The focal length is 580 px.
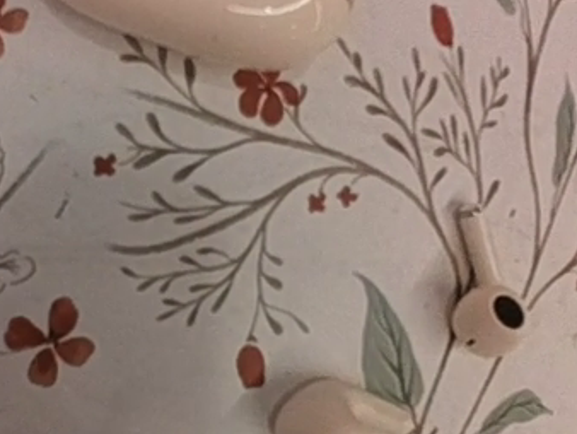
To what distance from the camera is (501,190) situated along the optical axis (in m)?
0.129

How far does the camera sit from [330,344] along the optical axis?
10.9 cm

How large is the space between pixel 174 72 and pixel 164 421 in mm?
60

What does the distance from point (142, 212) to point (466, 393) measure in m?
0.082

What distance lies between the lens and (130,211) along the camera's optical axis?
0.306 feet

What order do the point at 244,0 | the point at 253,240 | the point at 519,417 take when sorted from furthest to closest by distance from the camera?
the point at 519,417 > the point at 253,240 > the point at 244,0

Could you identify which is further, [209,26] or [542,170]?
[542,170]

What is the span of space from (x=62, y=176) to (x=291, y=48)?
0.042 meters

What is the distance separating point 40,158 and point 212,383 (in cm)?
4.9

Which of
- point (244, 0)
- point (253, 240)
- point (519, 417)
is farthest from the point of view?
point (519, 417)

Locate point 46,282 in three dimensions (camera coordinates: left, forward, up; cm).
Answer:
(3.9, 8.7, -1.0)

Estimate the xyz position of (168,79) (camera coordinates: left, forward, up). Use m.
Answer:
(0.020, 0.096, 0.024)

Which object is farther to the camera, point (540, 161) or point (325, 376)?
point (540, 161)

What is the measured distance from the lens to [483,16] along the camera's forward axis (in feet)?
0.421

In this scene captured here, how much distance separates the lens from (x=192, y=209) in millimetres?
98

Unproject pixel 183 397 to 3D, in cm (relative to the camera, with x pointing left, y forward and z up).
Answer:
(1.8, 9.7, -3.1)

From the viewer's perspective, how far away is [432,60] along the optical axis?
0.121 m

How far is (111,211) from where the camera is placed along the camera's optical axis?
92 millimetres

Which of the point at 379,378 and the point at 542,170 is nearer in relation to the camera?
the point at 379,378

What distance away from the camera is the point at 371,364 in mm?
113

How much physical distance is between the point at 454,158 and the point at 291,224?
0.042m

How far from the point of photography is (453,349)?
4.82 inches

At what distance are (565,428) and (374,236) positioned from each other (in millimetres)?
84
